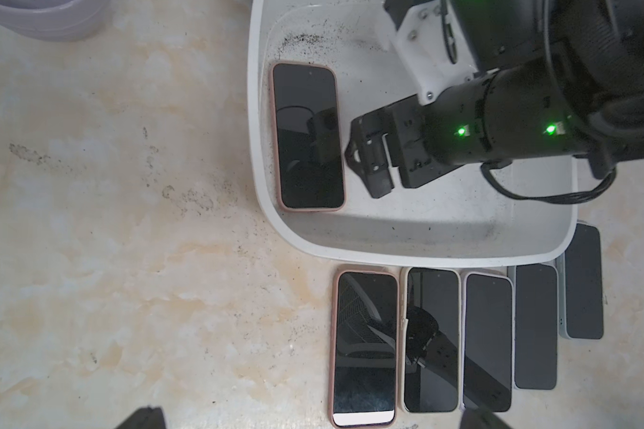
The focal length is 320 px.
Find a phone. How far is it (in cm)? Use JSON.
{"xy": [309, 149], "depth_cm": 32.9}
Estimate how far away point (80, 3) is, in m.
0.234
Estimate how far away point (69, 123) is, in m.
0.279
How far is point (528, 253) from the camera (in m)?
0.323
